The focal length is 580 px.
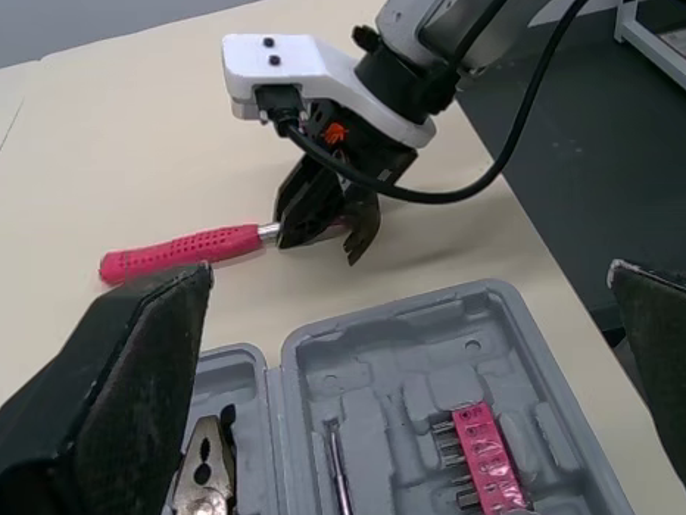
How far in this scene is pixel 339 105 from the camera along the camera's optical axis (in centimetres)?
27.7

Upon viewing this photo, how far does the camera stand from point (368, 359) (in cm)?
27.9

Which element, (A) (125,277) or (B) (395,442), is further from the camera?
(A) (125,277)

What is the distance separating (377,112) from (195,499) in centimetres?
19.0

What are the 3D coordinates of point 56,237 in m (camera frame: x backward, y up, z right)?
(-0.414, 0.014, -0.204)

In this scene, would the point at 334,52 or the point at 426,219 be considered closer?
the point at 334,52

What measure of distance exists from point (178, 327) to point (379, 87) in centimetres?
21.6

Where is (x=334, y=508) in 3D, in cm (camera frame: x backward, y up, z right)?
(-23.1, -9.8, -0.3)

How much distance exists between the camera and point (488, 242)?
1.050 feet

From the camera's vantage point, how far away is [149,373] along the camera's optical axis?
0.242ft

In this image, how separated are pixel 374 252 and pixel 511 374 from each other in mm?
110

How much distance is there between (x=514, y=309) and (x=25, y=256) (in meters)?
0.334

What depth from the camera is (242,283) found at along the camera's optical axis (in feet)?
1.124

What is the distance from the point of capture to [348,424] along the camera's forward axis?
252 mm

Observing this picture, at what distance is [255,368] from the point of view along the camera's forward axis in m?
0.278

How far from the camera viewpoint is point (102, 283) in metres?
0.370

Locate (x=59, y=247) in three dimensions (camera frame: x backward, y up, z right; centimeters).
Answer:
(-40.5, 0.7, -19.7)

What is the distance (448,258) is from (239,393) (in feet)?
0.433

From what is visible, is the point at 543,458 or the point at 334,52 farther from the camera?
the point at 334,52

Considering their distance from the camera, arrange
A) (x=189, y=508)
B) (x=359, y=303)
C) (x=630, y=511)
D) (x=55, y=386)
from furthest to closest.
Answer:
(x=359, y=303)
(x=189, y=508)
(x=630, y=511)
(x=55, y=386)

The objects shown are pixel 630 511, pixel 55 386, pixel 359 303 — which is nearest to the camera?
pixel 55 386

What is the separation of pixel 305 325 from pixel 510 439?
4.30 inches

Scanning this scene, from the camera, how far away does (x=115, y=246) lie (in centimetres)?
39.2
